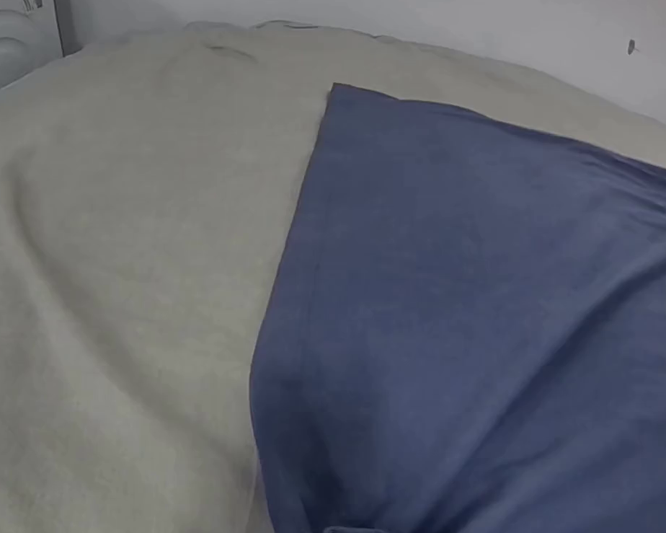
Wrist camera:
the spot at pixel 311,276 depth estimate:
0.207 m
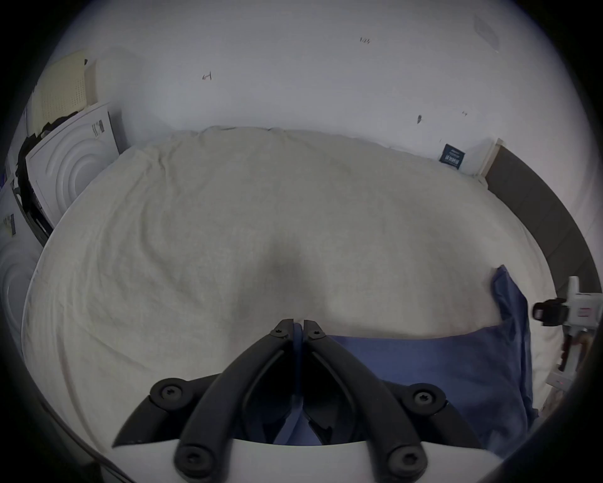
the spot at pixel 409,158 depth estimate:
0.611 m
